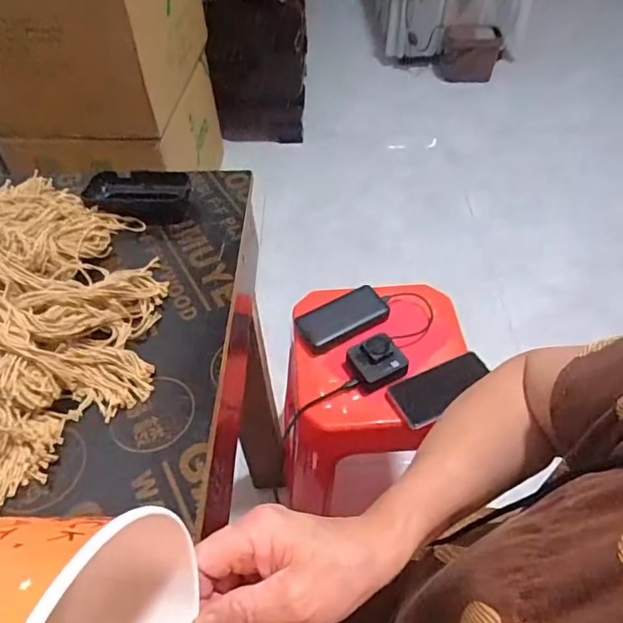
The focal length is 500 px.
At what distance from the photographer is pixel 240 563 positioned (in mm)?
283

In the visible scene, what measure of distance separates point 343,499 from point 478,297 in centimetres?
123.3

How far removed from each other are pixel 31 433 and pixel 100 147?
1.054 m

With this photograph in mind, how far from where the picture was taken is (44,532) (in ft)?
0.645

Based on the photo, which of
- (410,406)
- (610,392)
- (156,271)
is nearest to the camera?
(610,392)

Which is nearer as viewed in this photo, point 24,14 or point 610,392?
point 610,392

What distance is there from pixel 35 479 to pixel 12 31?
104.0 cm

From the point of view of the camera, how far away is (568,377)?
33.8 cm

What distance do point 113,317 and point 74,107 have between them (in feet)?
3.316

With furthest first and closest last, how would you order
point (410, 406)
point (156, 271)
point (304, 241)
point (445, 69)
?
point (445, 69) → point (304, 241) → point (410, 406) → point (156, 271)

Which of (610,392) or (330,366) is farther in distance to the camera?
(330,366)

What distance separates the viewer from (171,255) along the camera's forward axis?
48.3 centimetres

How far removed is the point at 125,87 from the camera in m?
1.127

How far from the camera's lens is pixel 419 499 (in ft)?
1.064

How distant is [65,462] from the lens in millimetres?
349

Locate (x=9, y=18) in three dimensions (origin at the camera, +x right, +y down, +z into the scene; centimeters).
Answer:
(-59.3, -57.6, 97.4)

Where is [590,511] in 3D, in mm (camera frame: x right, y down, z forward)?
(143, 103, 255)

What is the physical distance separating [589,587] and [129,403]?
0.310 metres

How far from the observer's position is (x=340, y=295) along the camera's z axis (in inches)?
34.91

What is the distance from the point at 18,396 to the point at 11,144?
3.490 ft

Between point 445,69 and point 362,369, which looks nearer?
point 362,369

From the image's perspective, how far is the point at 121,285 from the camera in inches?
16.56

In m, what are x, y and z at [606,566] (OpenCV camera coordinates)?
(0.136, 0.118, 0.229)
